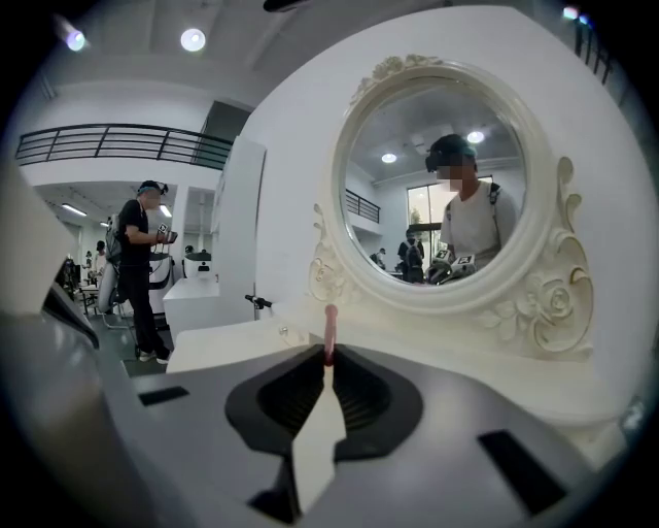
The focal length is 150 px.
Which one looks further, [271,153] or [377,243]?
[271,153]

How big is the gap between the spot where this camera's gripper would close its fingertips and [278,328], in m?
0.378

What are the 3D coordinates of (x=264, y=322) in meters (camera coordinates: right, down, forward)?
(-0.250, 0.209, 0.541)

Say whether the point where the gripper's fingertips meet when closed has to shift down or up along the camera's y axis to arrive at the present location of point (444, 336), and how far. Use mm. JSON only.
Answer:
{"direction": "down", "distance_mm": 73}

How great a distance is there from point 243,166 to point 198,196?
2.992 metres

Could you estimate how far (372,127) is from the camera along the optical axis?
354 mm

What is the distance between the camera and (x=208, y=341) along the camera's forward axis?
34.9 centimetres

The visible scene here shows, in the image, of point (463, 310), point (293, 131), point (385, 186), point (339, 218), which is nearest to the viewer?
point (463, 310)

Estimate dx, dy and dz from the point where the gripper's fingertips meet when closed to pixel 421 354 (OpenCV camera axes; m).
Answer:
(0.155, 0.089, 0.106)

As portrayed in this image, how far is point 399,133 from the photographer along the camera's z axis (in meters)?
0.307

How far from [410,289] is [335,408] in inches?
9.86

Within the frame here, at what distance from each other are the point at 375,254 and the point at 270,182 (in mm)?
875

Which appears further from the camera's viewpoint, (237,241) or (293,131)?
(237,241)

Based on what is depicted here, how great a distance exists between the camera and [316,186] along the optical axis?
1.706ft

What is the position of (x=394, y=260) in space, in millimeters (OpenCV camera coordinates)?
(145, -14, 334)

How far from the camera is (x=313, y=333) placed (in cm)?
30.5

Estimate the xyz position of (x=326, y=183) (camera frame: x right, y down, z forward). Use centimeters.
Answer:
(-1.1, -25.6, 44.2)

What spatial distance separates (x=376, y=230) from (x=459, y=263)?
7.84 inches

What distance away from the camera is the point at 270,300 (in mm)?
849

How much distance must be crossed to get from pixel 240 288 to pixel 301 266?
65.3 centimetres

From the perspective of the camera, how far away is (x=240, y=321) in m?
0.985

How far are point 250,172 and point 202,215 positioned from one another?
3535 millimetres

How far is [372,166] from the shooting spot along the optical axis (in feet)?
1.213

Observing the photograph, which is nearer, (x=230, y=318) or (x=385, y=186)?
(x=385, y=186)

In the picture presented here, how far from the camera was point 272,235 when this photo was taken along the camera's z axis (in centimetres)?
82.8

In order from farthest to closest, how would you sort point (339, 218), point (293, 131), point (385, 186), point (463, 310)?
point (293, 131)
point (339, 218)
point (385, 186)
point (463, 310)

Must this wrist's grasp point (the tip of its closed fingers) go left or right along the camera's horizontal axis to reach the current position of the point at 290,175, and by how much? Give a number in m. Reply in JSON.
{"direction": "left", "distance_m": 0.183}
